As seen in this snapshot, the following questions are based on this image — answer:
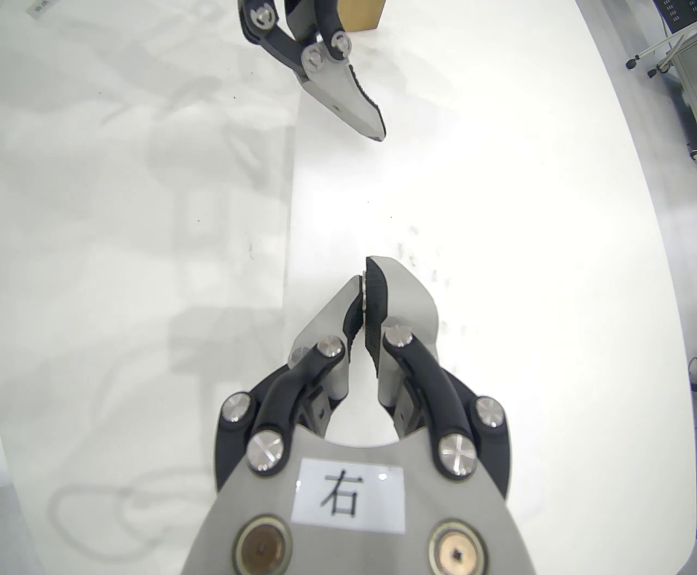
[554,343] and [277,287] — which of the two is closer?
[277,287]

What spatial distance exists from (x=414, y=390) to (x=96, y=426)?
172 mm

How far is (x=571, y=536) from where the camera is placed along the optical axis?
18.2cm

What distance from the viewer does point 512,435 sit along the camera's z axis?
18.0cm

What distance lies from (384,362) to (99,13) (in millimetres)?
296

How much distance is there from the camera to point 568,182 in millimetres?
228

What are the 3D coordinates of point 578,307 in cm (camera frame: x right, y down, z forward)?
(18.7, 2.8, 21.1)

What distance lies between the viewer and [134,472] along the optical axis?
128mm

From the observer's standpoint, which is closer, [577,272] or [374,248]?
[374,248]

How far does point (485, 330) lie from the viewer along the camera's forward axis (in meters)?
0.18

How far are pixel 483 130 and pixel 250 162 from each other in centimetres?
18.3

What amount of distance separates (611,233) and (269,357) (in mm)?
314

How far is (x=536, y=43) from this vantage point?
0.24 meters

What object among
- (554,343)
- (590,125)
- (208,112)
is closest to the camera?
(208,112)

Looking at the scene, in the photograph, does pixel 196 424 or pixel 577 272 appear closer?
pixel 196 424

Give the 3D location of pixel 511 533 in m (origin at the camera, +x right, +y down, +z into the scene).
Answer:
(0.030, 0.049, 0.045)

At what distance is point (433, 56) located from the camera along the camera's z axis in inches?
8.28

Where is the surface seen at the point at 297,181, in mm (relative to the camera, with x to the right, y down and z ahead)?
(-35, -60, 169)

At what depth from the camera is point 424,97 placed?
0.20 metres

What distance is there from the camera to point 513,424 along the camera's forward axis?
0.18m

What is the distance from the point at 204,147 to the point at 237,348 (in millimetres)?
126

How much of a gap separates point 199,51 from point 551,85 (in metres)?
0.31

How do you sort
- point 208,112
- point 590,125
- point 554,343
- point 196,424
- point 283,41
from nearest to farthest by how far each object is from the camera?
point 283,41
point 196,424
point 208,112
point 554,343
point 590,125
